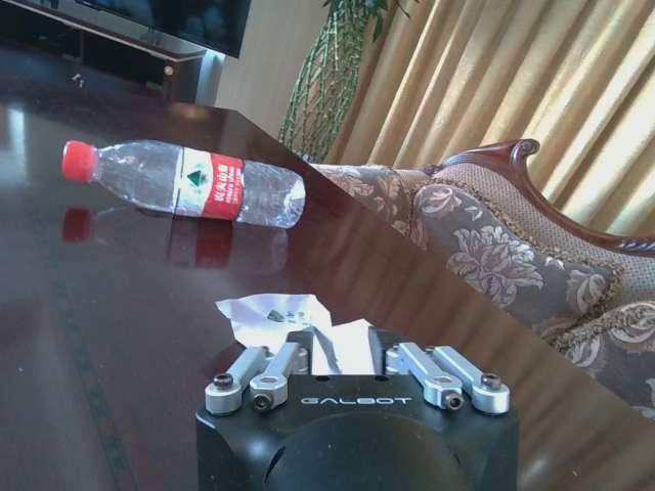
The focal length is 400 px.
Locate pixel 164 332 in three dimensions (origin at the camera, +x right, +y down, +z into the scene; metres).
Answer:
(-0.100, 0.054, 0.253)

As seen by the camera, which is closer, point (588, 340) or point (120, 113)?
point (120, 113)

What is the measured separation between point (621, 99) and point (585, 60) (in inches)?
9.49

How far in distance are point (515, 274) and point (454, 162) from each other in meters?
0.611

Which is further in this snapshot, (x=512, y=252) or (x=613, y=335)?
(x=512, y=252)

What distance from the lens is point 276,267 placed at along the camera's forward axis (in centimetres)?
35.5

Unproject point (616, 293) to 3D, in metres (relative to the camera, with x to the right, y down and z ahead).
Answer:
(0.864, 0.134, 1.167)

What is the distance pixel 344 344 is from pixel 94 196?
261mm

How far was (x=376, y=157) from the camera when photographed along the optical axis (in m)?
2.624

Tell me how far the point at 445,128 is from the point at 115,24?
1949 mm

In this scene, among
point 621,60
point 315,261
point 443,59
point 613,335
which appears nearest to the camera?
point 315,261

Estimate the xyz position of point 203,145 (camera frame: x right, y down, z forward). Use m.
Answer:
(-0.165, -0.141, 0.552)

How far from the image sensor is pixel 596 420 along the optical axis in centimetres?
31.2

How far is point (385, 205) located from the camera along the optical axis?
1.451 m

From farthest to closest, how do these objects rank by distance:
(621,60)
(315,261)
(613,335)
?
1. (621,60)
2. (613,335)
3. (315,261)

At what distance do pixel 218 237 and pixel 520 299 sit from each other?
1.155 m

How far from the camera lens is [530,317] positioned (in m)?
1.238

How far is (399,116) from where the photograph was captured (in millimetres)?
2487

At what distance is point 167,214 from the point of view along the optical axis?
1.218 feet

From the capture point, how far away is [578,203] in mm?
1842

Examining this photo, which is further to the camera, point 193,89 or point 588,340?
point 193,89

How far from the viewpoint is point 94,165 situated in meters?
0.330

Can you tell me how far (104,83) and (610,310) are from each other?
248.6 cm
